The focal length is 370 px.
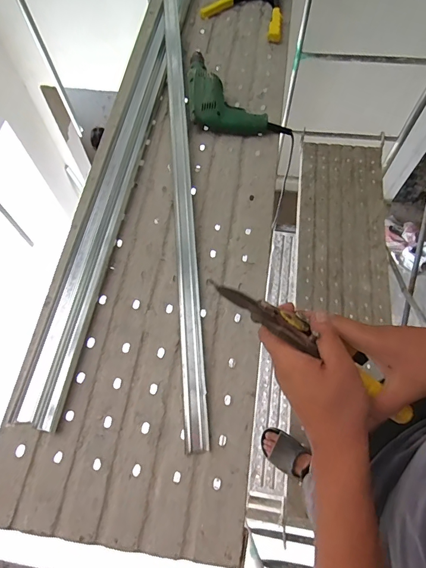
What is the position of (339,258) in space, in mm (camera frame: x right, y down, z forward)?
(540, -108, 1576)

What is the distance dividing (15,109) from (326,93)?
166.2 cm

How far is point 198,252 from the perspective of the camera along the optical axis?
27.95 inches

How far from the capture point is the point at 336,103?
65.54 inches

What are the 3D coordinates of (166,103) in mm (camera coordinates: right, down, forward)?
(-108, -415, 850)

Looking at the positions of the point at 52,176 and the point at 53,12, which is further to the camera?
the point at 52,176

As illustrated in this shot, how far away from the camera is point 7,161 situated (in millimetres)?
2163

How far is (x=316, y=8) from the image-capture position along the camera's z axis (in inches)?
52.31

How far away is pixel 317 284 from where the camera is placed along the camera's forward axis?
154.8 cm

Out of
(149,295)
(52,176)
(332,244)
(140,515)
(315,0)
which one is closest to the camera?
(140,515)

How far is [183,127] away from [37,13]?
1.40 meters

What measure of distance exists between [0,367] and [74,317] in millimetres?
1296

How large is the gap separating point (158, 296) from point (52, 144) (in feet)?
6.87

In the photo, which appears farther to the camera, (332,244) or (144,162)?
(332,244)

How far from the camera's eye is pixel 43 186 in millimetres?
2386

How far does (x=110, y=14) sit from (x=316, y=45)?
0.94 metres

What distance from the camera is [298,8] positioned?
4.359ft

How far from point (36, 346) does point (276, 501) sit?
5.859 feet

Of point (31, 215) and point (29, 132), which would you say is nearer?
point (29, 132)

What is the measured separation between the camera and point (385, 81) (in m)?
1.50

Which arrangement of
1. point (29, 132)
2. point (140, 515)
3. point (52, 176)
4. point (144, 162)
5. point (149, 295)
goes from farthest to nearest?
point (52, 176) → point (29, 132) → point (144, 162) → point (149, 295) → point (140, 515)

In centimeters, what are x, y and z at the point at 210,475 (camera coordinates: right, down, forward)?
(-0.3, 28.2, 54.3)

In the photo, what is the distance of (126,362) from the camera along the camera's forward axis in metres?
0.62
